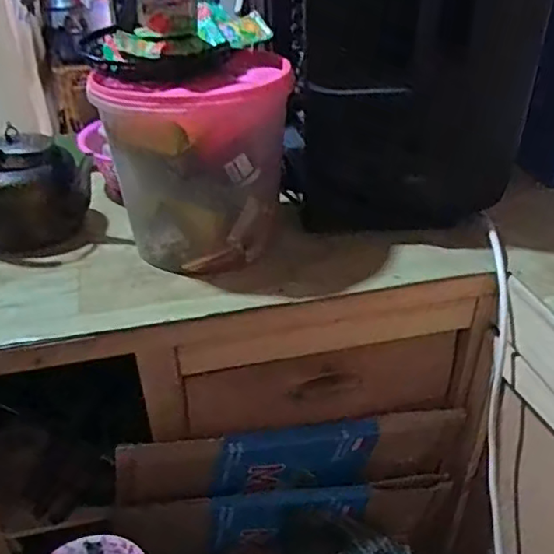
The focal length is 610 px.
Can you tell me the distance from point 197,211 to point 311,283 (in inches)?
7.99

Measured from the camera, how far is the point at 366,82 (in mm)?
839

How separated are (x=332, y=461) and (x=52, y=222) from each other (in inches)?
22.32

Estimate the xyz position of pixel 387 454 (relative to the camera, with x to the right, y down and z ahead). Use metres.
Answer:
(0.166, 0.269, 0.903)

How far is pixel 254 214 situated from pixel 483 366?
16.29 inches

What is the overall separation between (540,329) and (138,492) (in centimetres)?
57.6

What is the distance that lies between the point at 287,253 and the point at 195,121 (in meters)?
0.24

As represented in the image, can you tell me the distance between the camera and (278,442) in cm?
88.7

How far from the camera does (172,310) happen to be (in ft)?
2.55

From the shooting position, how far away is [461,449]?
962 millimetres

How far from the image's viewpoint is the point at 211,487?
87.2cm

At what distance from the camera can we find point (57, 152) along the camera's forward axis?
0.95 metres

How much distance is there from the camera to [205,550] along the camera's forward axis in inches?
34.96

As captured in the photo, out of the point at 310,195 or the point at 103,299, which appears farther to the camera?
the point at 310,195

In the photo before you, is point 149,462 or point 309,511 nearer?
point 149,462

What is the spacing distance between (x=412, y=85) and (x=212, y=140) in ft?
0.91

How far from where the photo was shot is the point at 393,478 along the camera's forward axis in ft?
3.01

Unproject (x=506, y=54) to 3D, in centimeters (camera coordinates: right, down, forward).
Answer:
(29.5, -28.2, 83.9)

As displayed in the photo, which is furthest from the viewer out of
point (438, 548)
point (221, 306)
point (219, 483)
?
point (438, 548)

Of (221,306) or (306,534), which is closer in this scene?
(221,306)

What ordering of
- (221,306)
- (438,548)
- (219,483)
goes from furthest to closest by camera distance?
1. (438,548)
2. (219,483)
3. (221,306)

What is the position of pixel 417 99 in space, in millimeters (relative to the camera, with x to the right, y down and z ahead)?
(185, -230, 849)

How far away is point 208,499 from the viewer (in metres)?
0.88
